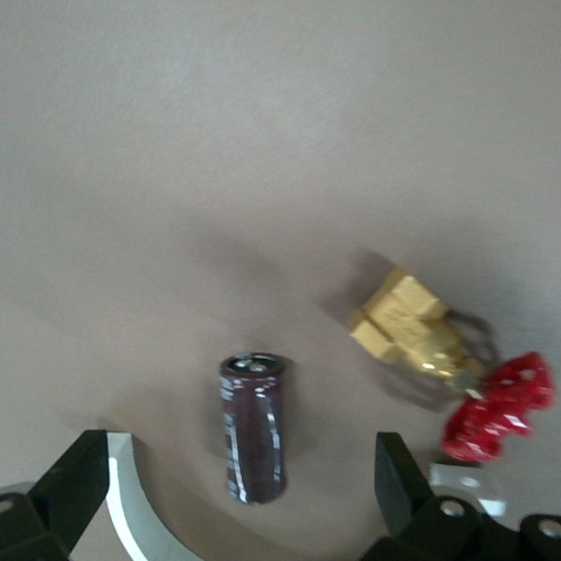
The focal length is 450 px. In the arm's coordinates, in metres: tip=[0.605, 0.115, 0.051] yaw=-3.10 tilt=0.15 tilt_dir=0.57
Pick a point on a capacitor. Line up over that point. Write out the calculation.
Capacitor: at (254, 428)
Going straight down, the gripper lands at: (255, 417)
Offset right in the image ≈ -0.001 m
Offset up in the image ≈ -0.005 m
Image right, in the arm's axes = (cos(yaw), sin(yaw)) = (cos(-3.10), sin(-3.10)) = (-0.999, -0.042)
Image up, in the arm's axes = (-sin(yaw), cos(yaw)) = (0.042, -0.999)
Move = offset right × image right + offset up × image up = -0.001 × (-0.999, -0.042) + (-0.005) × (0.042, -0.999) = (0.001, 0.005) m
Target = tip + move = (0.605, 0.115) + (0.001, 0.005) = (0.606, 0.120) m
Distance to move = √(0.001² + 0.005²) = 0.005 m
Already lined up (within 0.02 m)? 0.005 < 0.02, so yes
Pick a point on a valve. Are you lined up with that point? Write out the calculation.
Valve: at (442, 351)
Going straight down, the gripper lands at: (255, 417)
Offset right in the image ≈ 0.075 m
Offset up in the image ≈ 0.032 m
Image right, in the arm's axes = (cos(yaw), sin(yaw)) = (cos(-3.10), sin(-3.10)) = (-0.999, -0.042)
Image up, in the arm's axes = (-sin(yaw), cos(yaw)) = (0.042, -0.999)
Move = offset right × image right + offset up × image up = 0.075 × (-0.999, -0.042) + 0.032 × (0.042, -0.999) = (-0.074, -0.035) m
Target = tip + move = (0.605, 0.115) + (-0.074, -0.035) = (0.531, 0.080) m
Distance to move = √((-0.074)² + (-0.035)²) = 0.082 m
Lined up (within 0.02 m)? 0.082 ≥ 0.02, so no
